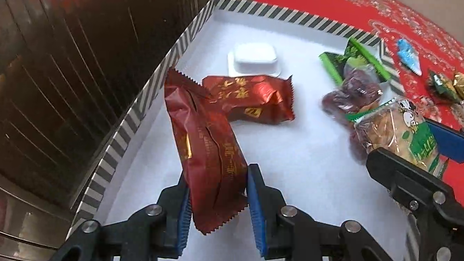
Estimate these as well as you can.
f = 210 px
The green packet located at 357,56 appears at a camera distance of eighteen centimetres.
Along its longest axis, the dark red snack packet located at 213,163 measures eight centimetres.
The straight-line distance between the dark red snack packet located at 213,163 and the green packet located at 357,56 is nineteen centimetres.
